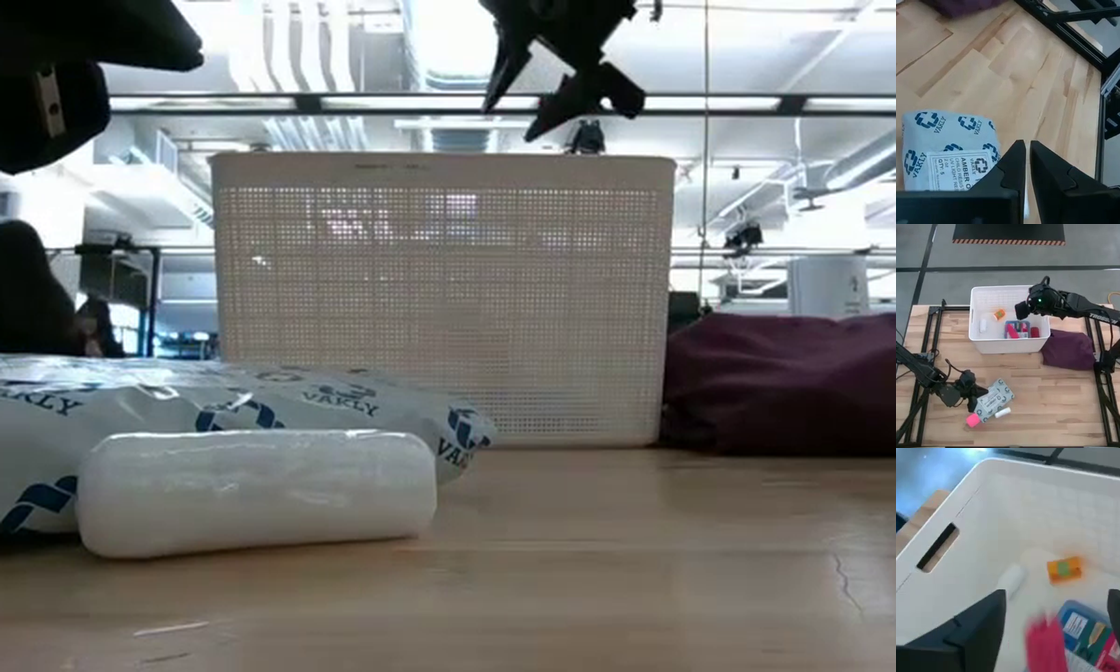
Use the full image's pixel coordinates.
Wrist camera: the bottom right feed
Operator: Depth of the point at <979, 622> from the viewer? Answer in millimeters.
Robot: The camera is 72 millimeters from the point at <979, 622>.
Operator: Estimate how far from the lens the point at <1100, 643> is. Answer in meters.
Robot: I'd say 0.296 meters.
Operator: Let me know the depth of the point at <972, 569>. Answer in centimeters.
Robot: Close to 39.3 centimeters.
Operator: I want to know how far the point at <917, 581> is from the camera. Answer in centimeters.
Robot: Looks like 32.5 centimeters.
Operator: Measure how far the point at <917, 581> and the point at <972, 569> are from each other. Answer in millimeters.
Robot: ~94 millimeters
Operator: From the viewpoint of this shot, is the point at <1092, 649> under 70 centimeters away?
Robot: yes
